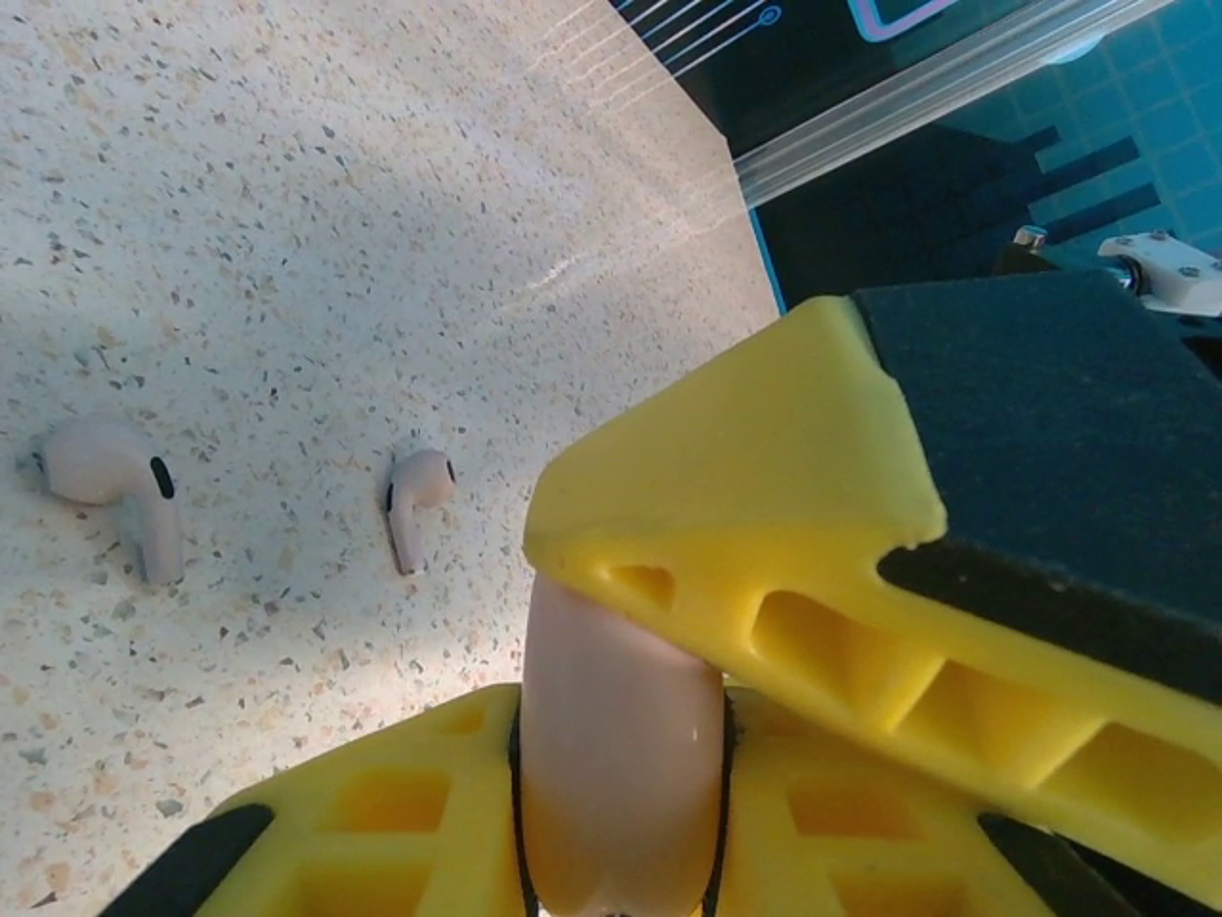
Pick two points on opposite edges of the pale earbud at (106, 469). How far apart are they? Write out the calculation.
Real span: about 2.7 cm
Endpoints: (60, 427), (180, 538)
Span in pixels = sqrt((180 - 60)^2 + (538 - 427)^2) = 163 px
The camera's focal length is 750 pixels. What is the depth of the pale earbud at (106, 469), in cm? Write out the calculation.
Depth = focal length * real span / span in pixels = 750 * 2.7 / 163 = 12.4 cm
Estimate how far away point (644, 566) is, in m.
0.066
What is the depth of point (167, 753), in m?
0.130
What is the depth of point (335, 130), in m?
0.221
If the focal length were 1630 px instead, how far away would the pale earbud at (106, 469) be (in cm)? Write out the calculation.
Depth = focal length * real span / span in pixels = 1630 * 2.7 / 163 = 27.0 cm
